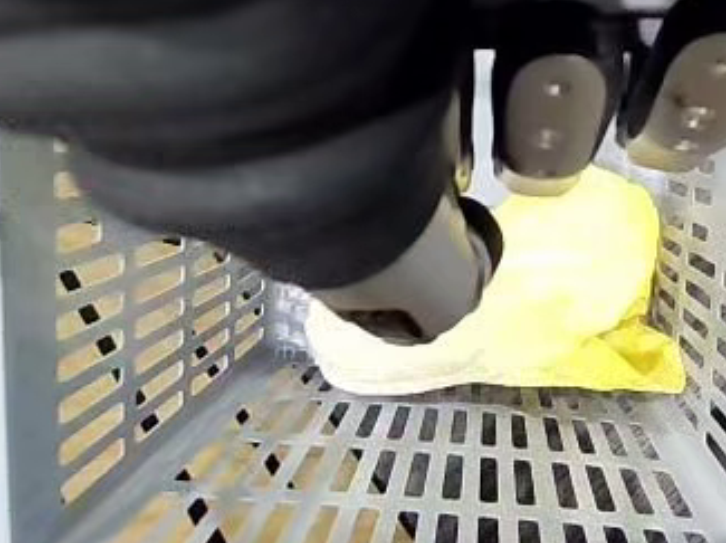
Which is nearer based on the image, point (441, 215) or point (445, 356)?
point (441, 215)

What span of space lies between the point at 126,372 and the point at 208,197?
265 millimetres

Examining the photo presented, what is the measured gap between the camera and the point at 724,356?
0.963 feet

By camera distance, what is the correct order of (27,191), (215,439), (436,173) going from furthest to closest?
1. (215,439)
2. (27,191)
3. (436,173)

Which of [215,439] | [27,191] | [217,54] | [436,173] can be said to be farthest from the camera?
[215,439]

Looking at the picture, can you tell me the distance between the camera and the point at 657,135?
0.099m

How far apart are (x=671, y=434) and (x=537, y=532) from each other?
0.100 metres

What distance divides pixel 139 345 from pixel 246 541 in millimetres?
98

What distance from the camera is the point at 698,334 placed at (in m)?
0.322

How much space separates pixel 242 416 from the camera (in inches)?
14.83

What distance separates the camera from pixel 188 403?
1.174 ft

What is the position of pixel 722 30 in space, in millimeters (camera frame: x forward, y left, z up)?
(73, -42, 28)

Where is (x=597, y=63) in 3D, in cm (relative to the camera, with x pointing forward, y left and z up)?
(8.2, -3.0, 2.6)

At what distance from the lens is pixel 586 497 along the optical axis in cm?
30.2

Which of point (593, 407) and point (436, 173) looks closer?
point (436, 173)

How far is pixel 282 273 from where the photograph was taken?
0.081 meters

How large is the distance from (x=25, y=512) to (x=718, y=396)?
0.936 feet

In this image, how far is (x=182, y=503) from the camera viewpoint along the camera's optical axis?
0.996 feet

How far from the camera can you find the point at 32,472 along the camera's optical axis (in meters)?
0.268

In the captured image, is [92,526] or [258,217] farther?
[92,526]

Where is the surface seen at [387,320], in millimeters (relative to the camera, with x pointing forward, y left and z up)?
(99, -4, -7)

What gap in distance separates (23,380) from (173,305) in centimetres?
10.4

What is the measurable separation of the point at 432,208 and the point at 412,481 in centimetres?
27.5
